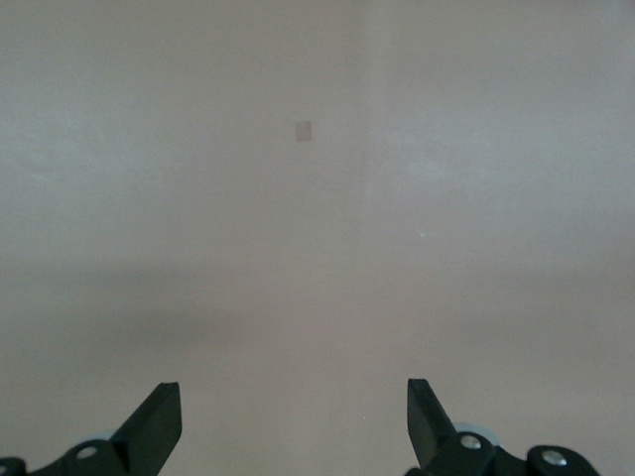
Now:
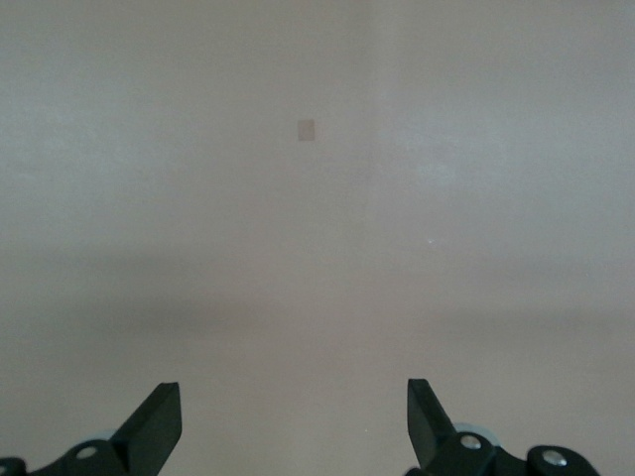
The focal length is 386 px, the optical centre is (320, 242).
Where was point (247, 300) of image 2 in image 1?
[249, 293]
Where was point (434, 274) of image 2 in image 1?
[426, 266]
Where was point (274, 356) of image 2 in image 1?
[275, 347]
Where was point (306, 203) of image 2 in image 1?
[304, 200]
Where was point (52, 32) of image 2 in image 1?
[63, 41]
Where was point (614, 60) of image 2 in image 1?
[590, 64]
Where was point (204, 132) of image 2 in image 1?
[207, 133]
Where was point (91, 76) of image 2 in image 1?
[100, 82]
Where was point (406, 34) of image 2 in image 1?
[396, 40]
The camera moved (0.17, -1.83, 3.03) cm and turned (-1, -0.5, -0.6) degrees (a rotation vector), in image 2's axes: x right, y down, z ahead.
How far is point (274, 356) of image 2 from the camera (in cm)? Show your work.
Same point in image 1: (275, 347)
Lens distortion: small
Corrected for the turn = (275, 347) rotated by (1, 0.5, 0.6) degrees = (278, 339)
Shift in y = 339 - 356 = -17 px
Pixels from centre = 339 - 242 = 97 px
Depth = (focal length * move down - pixels from centre * move ahead) / shift = (386 * (-1.83) - 97 * 3.03) / (-17) = (-706.38 - 293.91) / (-17) = -1000.29 / (-17) = 58.8 cm
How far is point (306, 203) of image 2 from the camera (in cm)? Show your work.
Same point in image 1: (304, 200)
Lens distortion: small
Corrected for the turn = (304, 200) rotated by (1, 0.5, 0.6) degrees = (308, 193)
Shift in y = 193 - 203 = -10 px
Pixels from centre = 193 - 242 = -49 px
Depth = (focal length * move down - pixels from centre * move ahead) / shift = (386 * (-1.83) - (-49) * 3.03) / (-10) = (-706.38 - (-148.47)) / (-10) = -557.91 / (-10) = 55.8 cm
